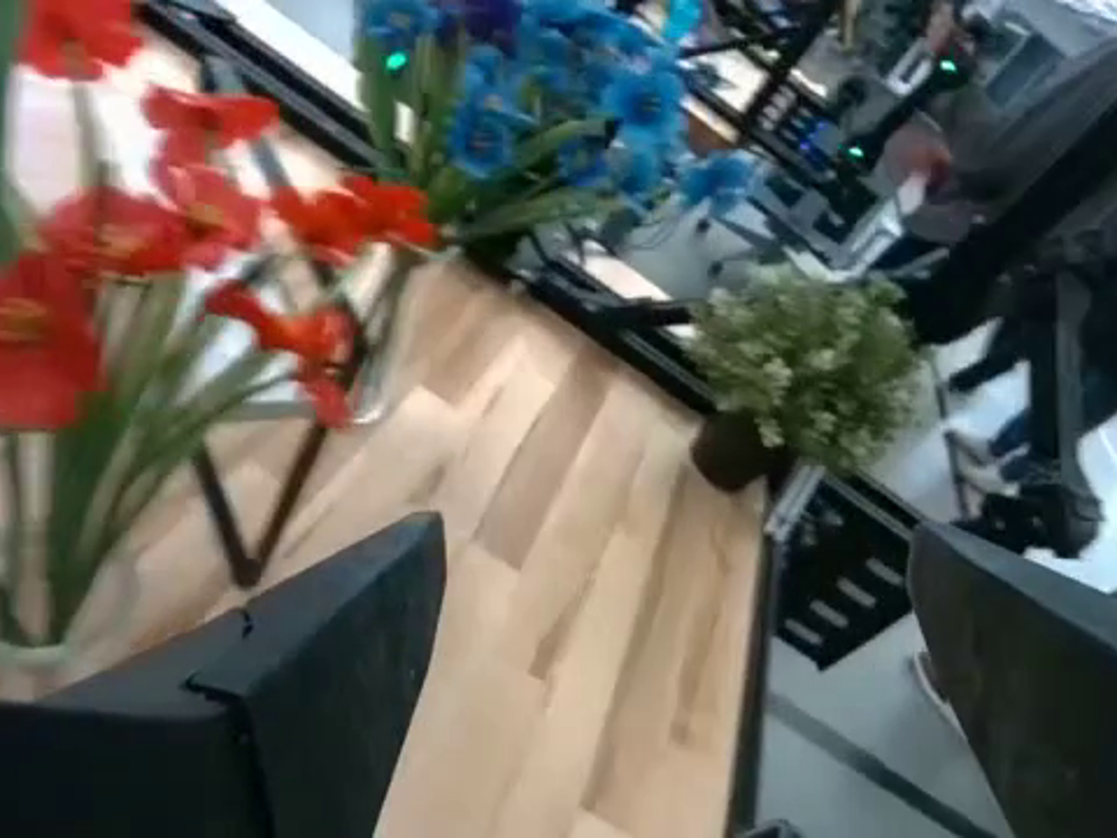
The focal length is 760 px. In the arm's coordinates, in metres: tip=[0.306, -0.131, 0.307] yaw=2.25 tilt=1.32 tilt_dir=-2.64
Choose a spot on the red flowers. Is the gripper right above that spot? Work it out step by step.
Red flowers: at (105, 257)
Going straight down, the gripper lands: below the picture
Gap right in the picture ≈ -0.115 m
Gap up in the picture ≈ 0.098 m
Picture right, in the arm's axes = (cos(yaw), sin(yaw)) = (cos(2.25), sin(2.25)) = (-0.628, 0.778)
Picture up, in the arm's axes = (-sin(yaw), cos(yaw)) = (-0.778, -0.628)
Move = gap right × picture right + gap up × picture up = -0.115 × (-0.628, 0.778) + 0.098 × (-0.778, -0.628) = (-0.004, -0.151) m
Goal = tip + move = (0.306, -0.131) + (-0.004, -0.151) = (0.302, -0.282) m
Distance to move = √((-0.004)² + (-0.151)²) = 0.151 m
Lined up (within 0.02 m)? 0.151 ≥ 0.02, so no
